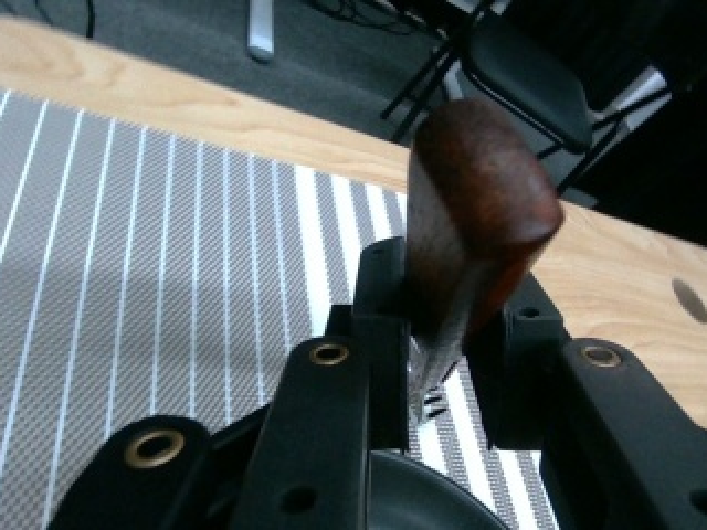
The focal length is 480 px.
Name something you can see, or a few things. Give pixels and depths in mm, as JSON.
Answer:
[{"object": "brown handle", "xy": [476, 210], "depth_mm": 54}]

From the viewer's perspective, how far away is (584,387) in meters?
0.063

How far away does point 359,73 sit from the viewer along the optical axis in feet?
5.208

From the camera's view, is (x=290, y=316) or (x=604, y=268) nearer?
(x=290, y=316)

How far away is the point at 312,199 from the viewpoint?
0.264 m

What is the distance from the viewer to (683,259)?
468mm

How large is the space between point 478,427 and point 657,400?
18.2cm

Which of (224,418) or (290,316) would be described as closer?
(224,418)

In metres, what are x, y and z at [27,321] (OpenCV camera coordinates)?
(-0.109, 0.019, 0.168)

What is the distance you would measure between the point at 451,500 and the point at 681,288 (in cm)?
37.9

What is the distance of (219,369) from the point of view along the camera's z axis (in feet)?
0.617

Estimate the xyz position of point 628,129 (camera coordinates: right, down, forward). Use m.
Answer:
(0.850, -0.421, 1.413)

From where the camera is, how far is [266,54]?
53.53 inches

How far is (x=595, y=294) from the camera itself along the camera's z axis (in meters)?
0.347

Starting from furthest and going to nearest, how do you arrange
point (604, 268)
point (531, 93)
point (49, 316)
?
point (531, 93) > point (604, 268) > point (49, 316)

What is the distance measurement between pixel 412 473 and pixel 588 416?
12.6cm

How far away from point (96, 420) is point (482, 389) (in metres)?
0.133

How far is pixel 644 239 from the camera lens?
1.461 ft
